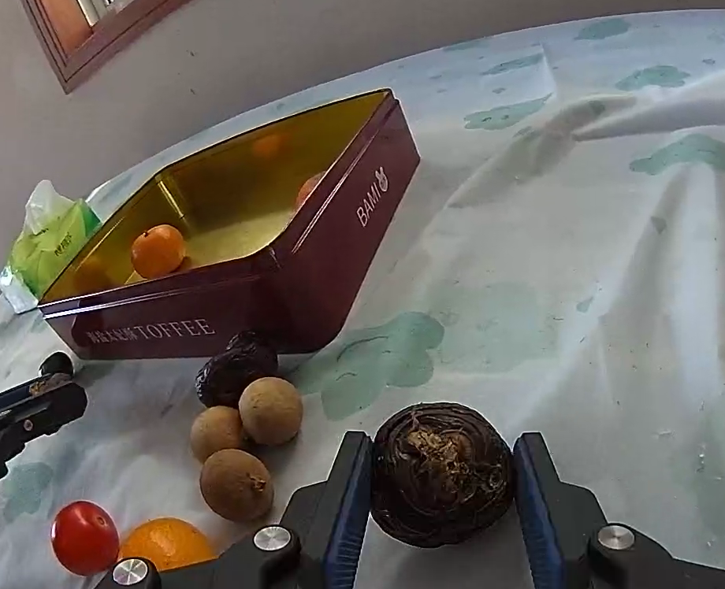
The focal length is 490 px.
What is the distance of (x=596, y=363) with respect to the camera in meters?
0.133

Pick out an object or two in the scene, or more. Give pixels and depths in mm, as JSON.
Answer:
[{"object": "cherry tomato", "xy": [86, 536], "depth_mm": 148}]

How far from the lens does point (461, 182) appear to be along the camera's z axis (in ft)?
0.867

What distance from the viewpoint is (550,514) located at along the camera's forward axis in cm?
7.9

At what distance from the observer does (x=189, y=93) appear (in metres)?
0.809

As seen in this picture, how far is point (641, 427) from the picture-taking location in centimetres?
11.4

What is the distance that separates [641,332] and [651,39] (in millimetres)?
385

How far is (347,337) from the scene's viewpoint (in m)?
0.201

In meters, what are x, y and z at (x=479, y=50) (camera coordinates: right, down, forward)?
(0.119, -0.272, 0.478)

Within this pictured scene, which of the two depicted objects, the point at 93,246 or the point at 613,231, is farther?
the point at 93,246

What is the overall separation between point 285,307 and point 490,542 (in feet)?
0.391

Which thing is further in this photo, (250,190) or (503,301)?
(250,190)

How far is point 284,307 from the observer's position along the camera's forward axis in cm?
19.3

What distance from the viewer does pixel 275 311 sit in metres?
0.195

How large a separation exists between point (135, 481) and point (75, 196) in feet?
3.851

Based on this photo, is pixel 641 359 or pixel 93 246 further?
pixel 93 246

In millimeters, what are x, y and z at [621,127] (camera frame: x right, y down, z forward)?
(146, -100, 242)

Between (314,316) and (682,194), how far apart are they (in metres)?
0.165
